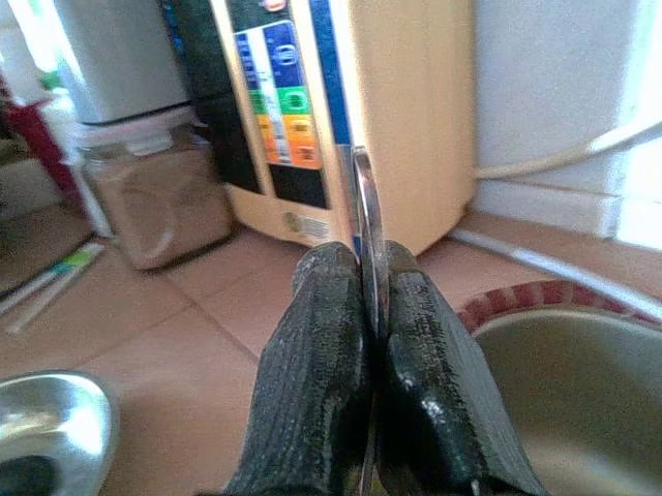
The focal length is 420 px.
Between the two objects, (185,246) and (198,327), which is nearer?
(198,327)

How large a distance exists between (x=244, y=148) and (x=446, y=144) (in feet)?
0.56

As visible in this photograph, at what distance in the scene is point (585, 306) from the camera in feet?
0.89

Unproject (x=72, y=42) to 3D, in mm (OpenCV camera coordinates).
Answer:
(-218, -168, 346)

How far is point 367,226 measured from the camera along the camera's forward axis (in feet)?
0.24

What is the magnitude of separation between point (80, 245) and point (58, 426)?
312mm

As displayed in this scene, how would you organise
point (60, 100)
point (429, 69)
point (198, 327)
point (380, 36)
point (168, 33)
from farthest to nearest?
1. point (60, 100)
2. point (168, 33)
3. point (198, 327)
4. point (429, 69)
5. point (380, 36)

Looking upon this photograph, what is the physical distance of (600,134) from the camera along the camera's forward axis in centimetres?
30.4

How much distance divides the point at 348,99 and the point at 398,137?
4.7 cm

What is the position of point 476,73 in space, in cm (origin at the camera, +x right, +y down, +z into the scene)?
(12.6, -14.3, 34.9)

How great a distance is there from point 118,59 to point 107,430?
0.31m

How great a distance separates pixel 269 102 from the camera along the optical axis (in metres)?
0.31

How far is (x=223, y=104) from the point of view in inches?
14.05

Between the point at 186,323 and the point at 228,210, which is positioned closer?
the point at 186,323

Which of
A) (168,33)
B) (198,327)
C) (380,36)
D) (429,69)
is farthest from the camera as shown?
(168,33)

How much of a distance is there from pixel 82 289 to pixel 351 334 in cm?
43.6

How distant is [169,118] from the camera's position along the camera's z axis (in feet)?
1.25

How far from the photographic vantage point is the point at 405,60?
0.867 feet

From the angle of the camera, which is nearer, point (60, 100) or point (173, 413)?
point (173, 413)

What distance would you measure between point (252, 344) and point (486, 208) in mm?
257

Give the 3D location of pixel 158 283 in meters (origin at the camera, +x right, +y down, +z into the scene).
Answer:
(-0.166, 0.042, 0.395)

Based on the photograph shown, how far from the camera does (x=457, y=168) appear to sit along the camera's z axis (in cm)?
34.0

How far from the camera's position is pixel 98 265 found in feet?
1.49
